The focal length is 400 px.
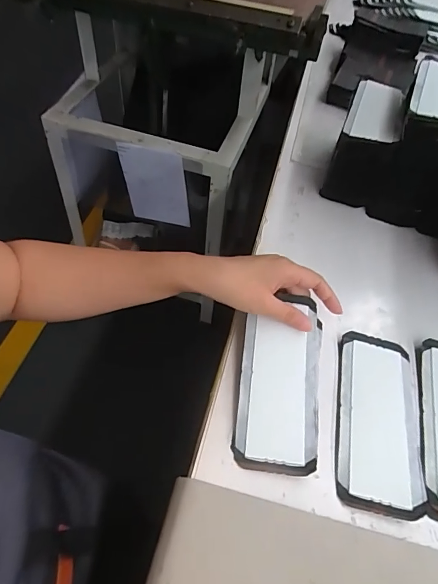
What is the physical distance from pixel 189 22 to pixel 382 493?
0.740 meters

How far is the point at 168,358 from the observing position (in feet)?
4.191

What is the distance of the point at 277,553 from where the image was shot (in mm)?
336

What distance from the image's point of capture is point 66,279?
0.399m

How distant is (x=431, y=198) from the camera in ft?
1.704

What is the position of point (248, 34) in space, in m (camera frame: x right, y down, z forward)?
(0.052, -0.450, 0.661)

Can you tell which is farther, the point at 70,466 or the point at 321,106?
the point at 321,106

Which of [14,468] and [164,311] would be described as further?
[164,311]

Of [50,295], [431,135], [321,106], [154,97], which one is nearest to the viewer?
[50,295]

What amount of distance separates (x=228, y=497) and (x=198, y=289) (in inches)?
7.08

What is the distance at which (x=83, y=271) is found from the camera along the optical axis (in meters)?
0.403

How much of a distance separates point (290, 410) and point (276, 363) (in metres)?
0.045

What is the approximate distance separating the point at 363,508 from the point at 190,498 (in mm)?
146

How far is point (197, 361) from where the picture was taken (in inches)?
50.17

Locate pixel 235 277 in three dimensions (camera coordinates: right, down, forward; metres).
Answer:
(0.015, -0.015, 0.381)

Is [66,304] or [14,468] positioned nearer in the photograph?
[14,468]

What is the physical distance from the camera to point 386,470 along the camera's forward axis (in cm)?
36.9

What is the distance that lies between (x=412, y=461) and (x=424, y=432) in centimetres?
3.5

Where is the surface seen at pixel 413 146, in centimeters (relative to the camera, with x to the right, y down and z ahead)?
(23.8, -18.0, 47.8)

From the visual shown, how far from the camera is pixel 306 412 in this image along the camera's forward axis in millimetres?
390

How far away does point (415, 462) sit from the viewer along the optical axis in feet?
1.242

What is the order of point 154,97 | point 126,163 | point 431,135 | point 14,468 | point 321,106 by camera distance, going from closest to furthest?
point 14,468
point 431,135
point 321,106
point 126,163
point 154,97

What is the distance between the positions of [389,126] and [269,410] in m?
0.386
